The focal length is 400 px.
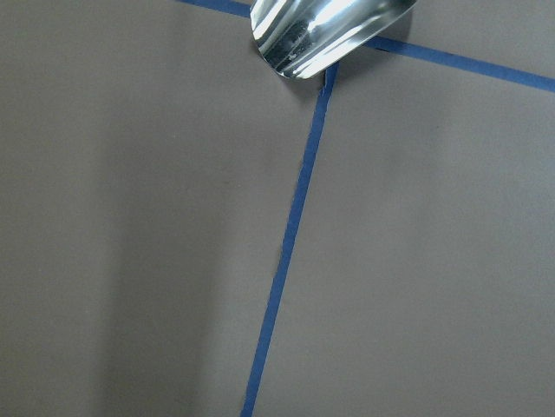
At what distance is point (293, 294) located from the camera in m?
0.34

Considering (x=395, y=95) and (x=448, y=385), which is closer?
(x=395, y=95)

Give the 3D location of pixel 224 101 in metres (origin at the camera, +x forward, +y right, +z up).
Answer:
(0.329, -0.045, 0.087)

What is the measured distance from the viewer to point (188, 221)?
0.34 m

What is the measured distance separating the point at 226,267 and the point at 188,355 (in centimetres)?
8.6

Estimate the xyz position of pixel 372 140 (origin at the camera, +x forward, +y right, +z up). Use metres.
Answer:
(0.331, 0.077, 0.055)

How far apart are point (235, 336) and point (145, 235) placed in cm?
11.6

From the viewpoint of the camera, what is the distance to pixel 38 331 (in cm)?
34.9

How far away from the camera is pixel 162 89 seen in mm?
329

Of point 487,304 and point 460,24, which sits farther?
point 487,304

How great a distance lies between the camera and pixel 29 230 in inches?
13.41

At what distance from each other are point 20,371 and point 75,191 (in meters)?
0.17

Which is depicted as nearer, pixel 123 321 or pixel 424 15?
pixel 424 15

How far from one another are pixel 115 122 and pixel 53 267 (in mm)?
136

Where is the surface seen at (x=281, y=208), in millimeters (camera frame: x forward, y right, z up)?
(337, 2, -1)

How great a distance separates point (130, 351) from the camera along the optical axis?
1.147ft

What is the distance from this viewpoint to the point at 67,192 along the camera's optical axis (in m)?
0.34

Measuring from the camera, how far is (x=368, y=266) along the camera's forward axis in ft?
1.12

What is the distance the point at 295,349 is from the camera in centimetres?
34.8

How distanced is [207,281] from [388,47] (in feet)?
0.80

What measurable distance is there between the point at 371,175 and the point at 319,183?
1.72 inches
